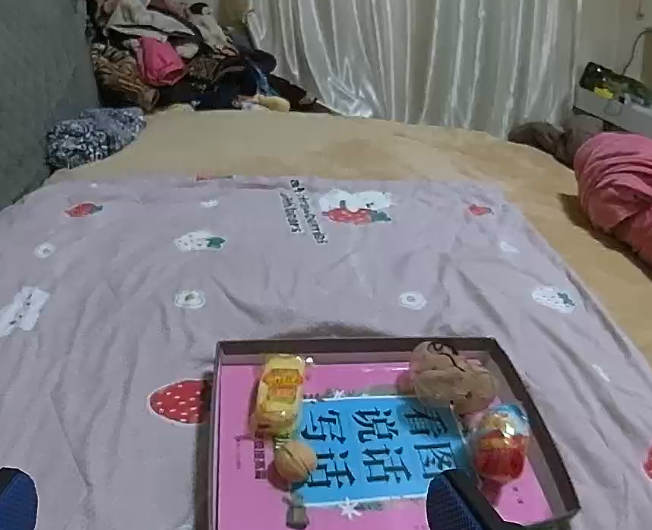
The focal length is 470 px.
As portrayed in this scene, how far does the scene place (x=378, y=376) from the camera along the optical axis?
0.47 metres

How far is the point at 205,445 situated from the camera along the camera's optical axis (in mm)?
372

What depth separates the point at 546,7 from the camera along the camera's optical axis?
247.3 centimetres

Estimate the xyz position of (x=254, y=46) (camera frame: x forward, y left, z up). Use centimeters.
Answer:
(229.4, 32.9, 117.5)

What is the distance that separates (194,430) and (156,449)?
0.128 feet

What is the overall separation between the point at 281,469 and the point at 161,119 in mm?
1419

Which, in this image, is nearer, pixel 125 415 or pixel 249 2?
pixel 125 415

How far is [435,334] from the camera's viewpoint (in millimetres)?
528

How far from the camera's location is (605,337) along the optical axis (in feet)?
1.89

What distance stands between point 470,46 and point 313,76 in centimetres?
100.9

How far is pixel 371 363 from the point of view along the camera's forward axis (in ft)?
1.59

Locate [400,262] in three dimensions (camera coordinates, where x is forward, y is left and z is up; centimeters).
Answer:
(66.4, -10.7, 0.5)

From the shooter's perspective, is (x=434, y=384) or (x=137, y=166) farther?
(x=137, y=166)

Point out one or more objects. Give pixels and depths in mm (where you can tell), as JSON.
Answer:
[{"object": "brown fuzzy hair tie", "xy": [453, 379]}, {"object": "walnut", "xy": [293, 464], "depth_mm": 340}, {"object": "shallow tray", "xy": [207, 500], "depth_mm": 302}]

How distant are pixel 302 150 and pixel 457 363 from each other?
85.7cm

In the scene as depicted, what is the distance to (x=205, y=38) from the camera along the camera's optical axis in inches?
69.49

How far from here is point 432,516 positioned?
0.11 meters

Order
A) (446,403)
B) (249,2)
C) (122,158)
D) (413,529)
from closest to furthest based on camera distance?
(413,529) < (446,403) < (122,158) < (249,2)
